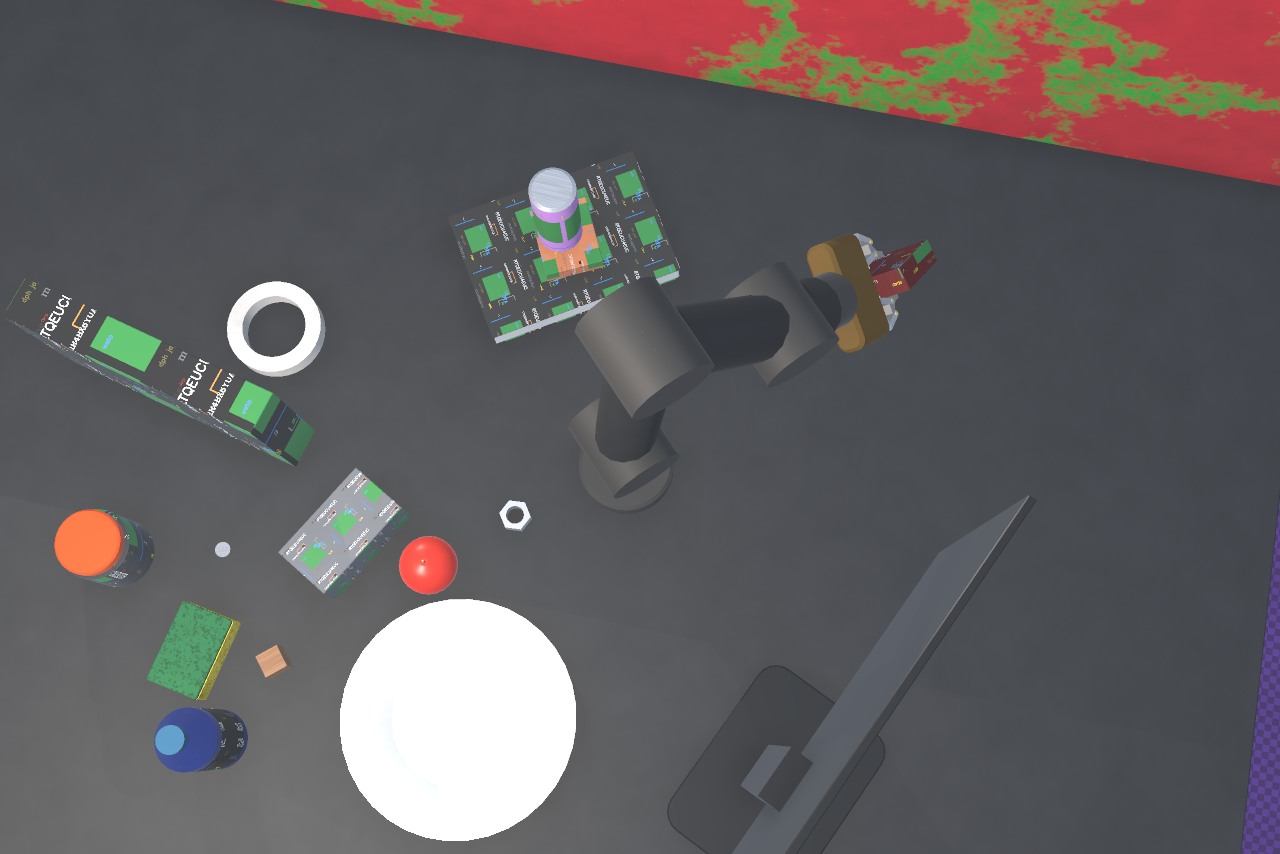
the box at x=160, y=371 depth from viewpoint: 4.8ft
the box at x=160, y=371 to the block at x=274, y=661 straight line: 1.2ft
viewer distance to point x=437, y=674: 5.2ft
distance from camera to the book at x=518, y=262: 5.5ft
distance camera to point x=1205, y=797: 5.1ft
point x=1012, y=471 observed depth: 5.4ft
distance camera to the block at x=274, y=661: 5.1ft
